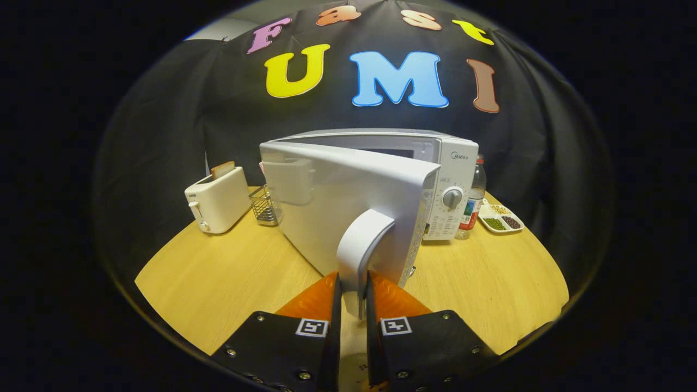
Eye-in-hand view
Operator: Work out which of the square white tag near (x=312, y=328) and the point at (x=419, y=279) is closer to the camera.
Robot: square white tag near (x=312, y=328)
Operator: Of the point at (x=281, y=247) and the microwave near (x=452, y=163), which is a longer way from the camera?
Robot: point at (x=281, y=247)
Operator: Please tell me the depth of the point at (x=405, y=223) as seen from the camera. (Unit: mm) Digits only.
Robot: 107
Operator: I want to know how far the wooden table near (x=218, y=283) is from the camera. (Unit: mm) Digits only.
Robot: 257
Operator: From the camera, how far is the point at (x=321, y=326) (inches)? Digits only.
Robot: 2.5
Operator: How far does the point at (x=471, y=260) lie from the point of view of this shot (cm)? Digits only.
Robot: 28.7
